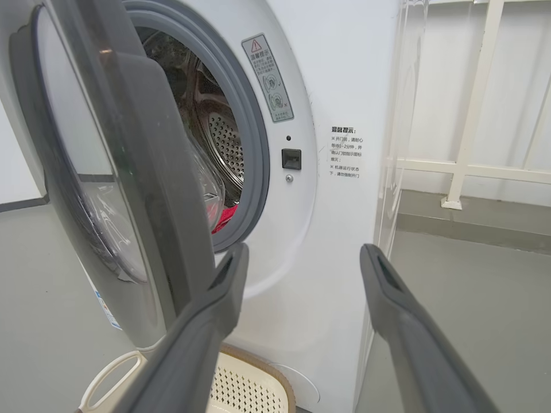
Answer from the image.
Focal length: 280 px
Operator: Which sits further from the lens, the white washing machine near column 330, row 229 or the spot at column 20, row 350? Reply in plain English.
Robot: Ranking the spot at column 20, row 350 and the white washing machine near column 330, row 229 by depth, the farther comes out as the spot at column 20, row 350.
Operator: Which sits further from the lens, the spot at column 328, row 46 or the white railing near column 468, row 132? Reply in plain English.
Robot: Ranking the white railing near column 468, row 132 and the spot at column 328, row 46 by depth, the farther comes out as the white railing near column 468, row 132.
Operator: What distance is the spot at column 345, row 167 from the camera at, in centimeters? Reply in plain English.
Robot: The z-distance from the camera to the spot at column 345, row 167 is 26 centimeters.
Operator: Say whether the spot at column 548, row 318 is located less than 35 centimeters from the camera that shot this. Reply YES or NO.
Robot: NO
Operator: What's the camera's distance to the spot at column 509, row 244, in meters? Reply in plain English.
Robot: From the lens, the spot at column 509, row 244 is about 0.85 meters away.
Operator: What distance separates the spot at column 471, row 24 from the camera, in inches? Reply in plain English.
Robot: The depth of the spot at column 471, row 24 is 32 inches.
